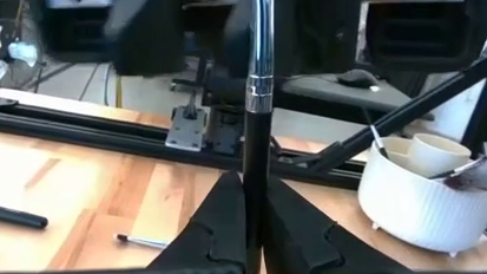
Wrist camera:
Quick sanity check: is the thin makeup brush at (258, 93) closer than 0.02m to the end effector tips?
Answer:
no
